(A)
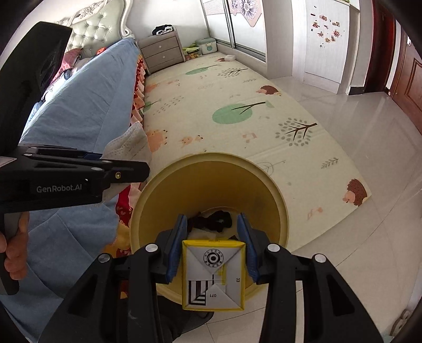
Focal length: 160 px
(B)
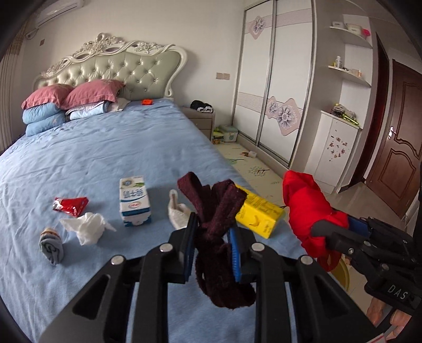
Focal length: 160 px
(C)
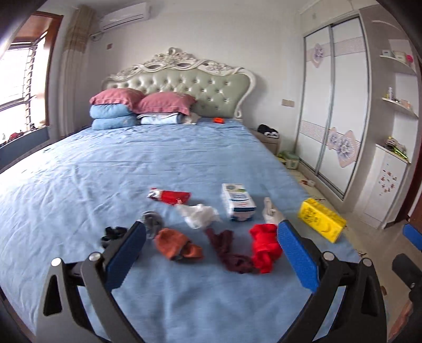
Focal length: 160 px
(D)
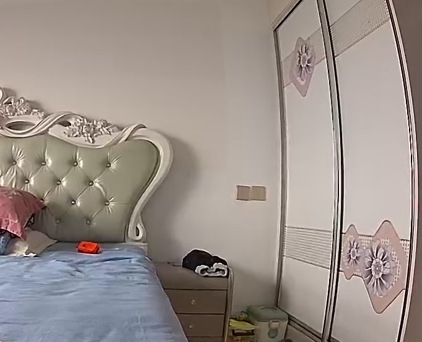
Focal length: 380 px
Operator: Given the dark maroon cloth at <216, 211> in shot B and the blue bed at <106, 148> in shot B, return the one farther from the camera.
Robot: The blue bed, I'd say.
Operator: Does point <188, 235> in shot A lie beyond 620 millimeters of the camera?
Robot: no
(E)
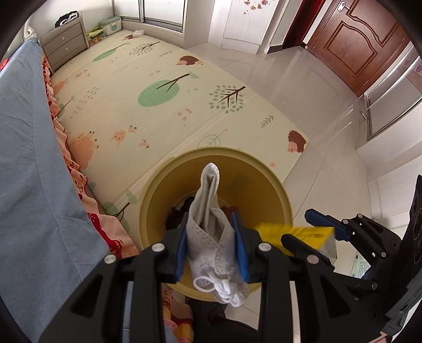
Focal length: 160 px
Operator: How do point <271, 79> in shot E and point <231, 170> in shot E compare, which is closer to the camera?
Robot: It's point <231, 170> in shot E.
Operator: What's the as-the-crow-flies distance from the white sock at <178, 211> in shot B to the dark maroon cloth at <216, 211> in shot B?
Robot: About 159 millimeters, straight-line.
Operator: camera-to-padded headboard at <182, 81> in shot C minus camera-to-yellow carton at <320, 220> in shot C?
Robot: 1429 millimeters more distance.
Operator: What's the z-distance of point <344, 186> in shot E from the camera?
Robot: Its depth is about 679 millimeters.
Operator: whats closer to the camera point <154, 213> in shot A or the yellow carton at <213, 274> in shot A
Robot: It's the yellow carton at <213, 274> in shot A.
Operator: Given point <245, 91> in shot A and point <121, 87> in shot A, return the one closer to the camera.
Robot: That would be point <121, 87> in shot A.
